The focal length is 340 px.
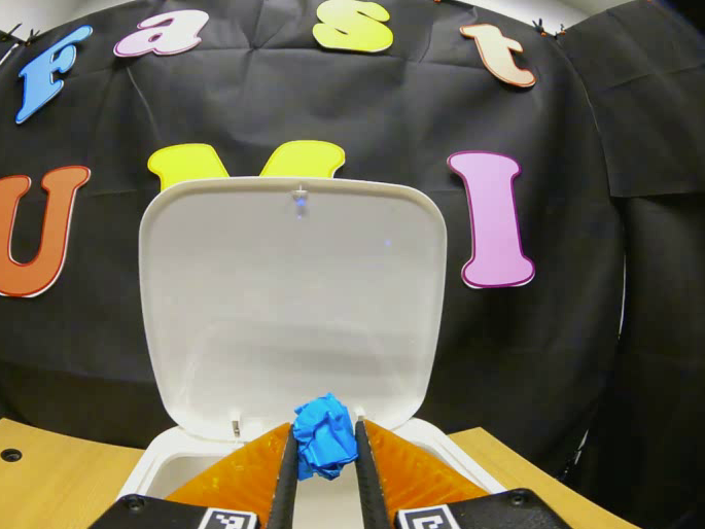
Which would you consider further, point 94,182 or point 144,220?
point 94,182

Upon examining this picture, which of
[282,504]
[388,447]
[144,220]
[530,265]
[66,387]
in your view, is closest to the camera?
[282,504]

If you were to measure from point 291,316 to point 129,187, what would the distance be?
0.474 meters

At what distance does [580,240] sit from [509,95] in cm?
38.8

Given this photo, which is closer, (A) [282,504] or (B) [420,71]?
(A) [282,504]

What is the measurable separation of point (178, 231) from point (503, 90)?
74.8cm

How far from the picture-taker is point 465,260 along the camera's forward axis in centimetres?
58.5

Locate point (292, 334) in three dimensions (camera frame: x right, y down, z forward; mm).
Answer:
(-33, 44, 176)

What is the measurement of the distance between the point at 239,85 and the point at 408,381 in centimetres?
62.4

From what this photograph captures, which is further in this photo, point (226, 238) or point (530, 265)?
point (530, 265)

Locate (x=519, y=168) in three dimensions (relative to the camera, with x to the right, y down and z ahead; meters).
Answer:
(0.335, -0.224, 0.576)

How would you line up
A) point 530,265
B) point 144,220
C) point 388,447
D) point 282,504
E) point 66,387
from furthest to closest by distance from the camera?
1. point 530,265
2. point 66,387
3. point 144,220
4. point 388,447
5. point 282,504

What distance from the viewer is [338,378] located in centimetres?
18.4

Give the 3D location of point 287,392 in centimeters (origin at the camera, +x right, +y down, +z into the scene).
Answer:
(-3.8, 8.6, 17.9)

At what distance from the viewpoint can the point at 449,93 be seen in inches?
23.69

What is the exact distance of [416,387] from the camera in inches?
7.59

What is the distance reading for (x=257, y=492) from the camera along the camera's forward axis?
7.4 cm

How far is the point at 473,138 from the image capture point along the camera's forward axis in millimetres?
590

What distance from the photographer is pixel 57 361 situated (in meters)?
0.373

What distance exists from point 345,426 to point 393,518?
66mm

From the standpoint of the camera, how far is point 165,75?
467mm

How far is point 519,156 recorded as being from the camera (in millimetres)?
576

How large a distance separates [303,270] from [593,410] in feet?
2.811
